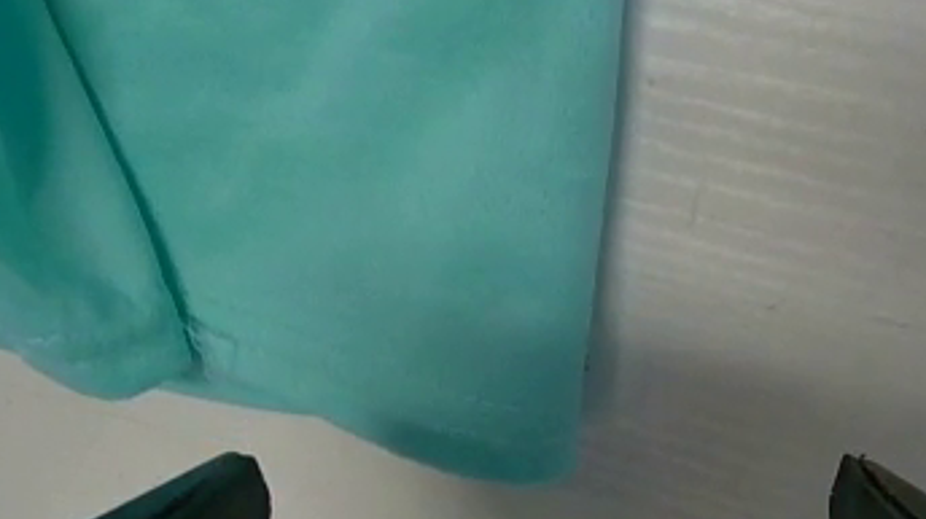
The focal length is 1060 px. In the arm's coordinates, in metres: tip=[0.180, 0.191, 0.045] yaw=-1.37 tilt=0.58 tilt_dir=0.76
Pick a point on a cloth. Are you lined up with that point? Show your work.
Cloth: pixel (176, 38)
Going straight down, the gripper lands at: (623, 389)
Offset right in the picture ≈ -0.080 m
Offset up in the picture ≈ 0.054 m
Picture right, in the arm's axes = (cos(yaw), sin(yaw)) = (cos(-1.37), sin(-1.37)) = (0.199, -0.980)
Picture up, in the arm's axes = (-sin(yaw), cos(yaw)) = (0.980, 0.199)
Move = offset right × picture right + offset up × picture up = -0.080 × (0.199, -0.980) + 0.054 × (0.980, 0.199) = (0.037, 0.089) m
New position = tip + move = (0.180, 0.191) + (0.037, 0.089) = (0.217, 0.280) m
Length of the move = √(0.037² + 0.089²) = 0.096 m
Lined up (within 0.02 m)? 0.096 ≥ 0.02, so no
